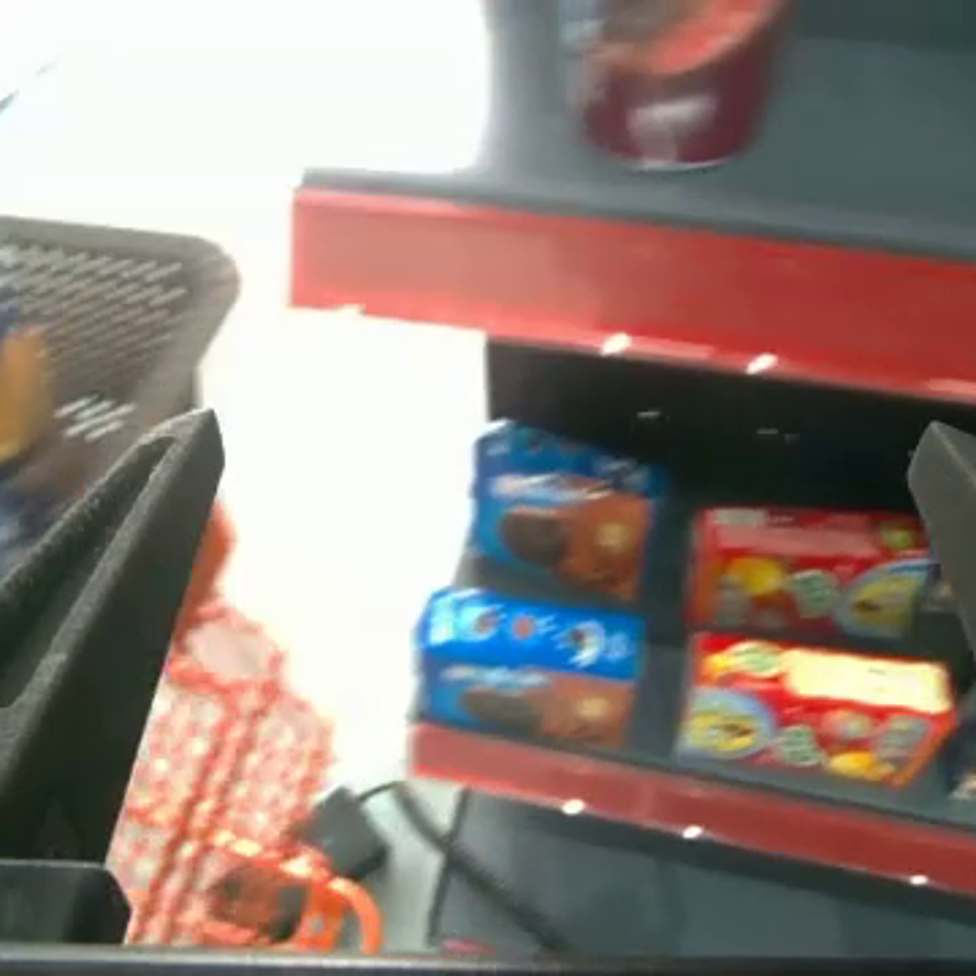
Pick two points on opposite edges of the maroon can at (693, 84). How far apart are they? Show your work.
True size ~ 6.1 cm
Opposite edges: (573, 84), (768, 84)
Size in pixels = 768 - 573 = 195 px
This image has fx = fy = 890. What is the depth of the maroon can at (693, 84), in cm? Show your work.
Depth = focal length * true size / size in pixels = 890 * 6.1 / 195 = 27.8 cm
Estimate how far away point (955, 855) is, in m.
0.556
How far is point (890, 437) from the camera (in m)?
0.641
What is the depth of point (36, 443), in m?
0.297
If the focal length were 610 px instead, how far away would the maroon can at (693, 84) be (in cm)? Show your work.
Depth = focal length * true size / size in pixels = 610 * 6.1 / 195 = 19.1 cm
